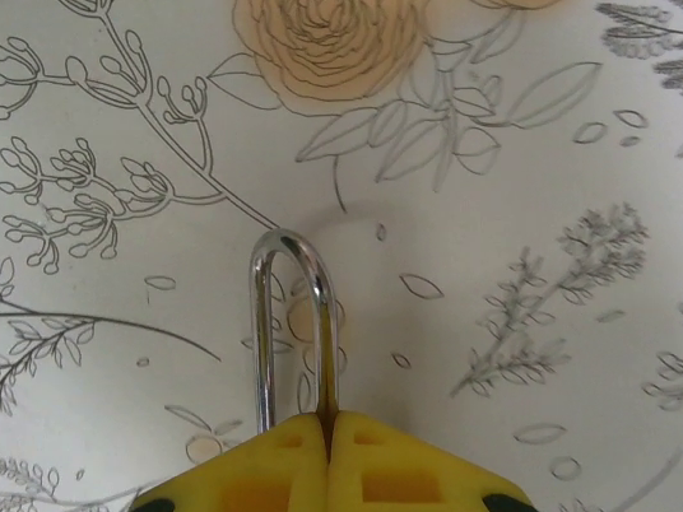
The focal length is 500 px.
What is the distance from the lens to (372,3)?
9.9 cm

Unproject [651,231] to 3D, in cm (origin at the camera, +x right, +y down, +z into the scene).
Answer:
(6.6, -0.5, 10.8)

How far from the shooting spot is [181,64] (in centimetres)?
10.1

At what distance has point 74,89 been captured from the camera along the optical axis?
0.10m

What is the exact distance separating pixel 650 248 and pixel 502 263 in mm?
32

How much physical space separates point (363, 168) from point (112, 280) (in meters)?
0.06

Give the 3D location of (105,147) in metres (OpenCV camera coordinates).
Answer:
(-0.051, -0.023, 0.104)

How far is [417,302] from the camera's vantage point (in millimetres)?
111

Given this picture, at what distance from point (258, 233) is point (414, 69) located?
0.155 ft

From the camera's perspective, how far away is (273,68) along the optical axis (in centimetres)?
10.1

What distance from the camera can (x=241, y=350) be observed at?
0.11 metres

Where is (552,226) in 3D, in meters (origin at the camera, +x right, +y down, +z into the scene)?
(0.045, -0.006, 0.108)

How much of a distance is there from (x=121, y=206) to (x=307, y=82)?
48 millimetres

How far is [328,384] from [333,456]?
18 millimetres

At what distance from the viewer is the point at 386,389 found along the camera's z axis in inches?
4.50

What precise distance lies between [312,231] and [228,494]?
0.06 meters

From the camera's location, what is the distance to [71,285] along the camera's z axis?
0.11 m

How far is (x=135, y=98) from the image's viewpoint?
0.10m
